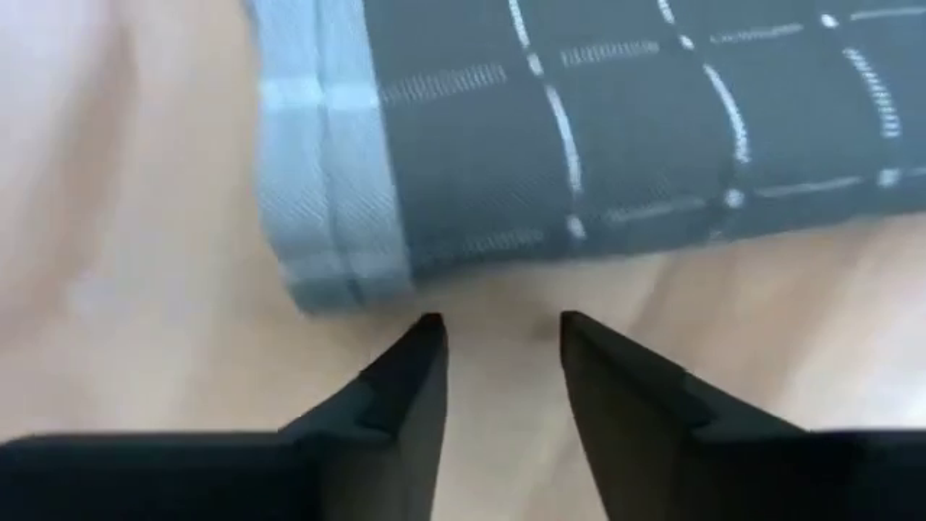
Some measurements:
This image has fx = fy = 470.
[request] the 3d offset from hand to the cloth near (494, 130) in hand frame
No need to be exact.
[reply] 0 inches left / 2 inches up / 0 inches back
